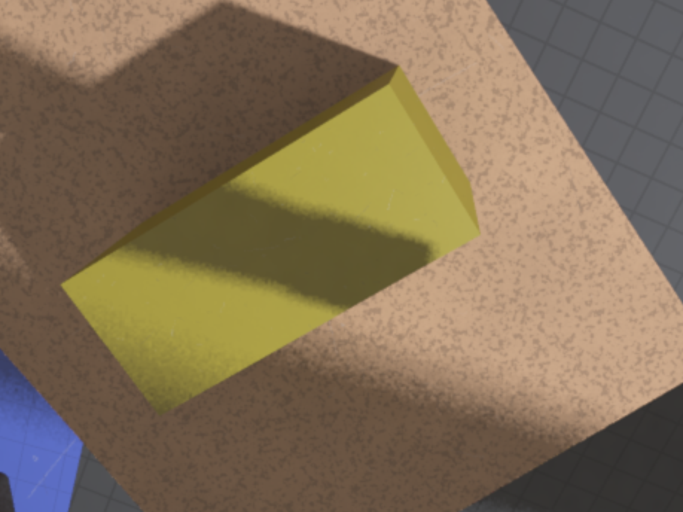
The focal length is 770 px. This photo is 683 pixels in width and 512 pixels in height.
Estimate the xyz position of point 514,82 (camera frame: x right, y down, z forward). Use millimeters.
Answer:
(43, -43, 187)

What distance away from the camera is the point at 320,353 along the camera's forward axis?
21.7 centimetres

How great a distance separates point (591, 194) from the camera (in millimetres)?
194

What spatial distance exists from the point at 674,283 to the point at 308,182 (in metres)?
0.202

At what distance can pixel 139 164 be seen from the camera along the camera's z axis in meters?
0.205

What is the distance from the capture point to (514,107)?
189 mm

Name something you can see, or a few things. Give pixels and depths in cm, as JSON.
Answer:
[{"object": "box", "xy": [191, 61], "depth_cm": 19.5}, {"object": "block", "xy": [279, 243], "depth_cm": 15.9}]

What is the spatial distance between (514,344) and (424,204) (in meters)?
0.073

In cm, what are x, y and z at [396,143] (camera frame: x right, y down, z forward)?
(1.1, -2.2, 15.0)

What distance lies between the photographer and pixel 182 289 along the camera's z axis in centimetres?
16.5

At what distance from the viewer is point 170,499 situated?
0.778 ft

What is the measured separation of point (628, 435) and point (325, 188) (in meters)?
0.227

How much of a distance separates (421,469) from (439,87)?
109 mm

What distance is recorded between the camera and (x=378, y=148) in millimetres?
150

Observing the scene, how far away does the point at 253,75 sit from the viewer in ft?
0.638
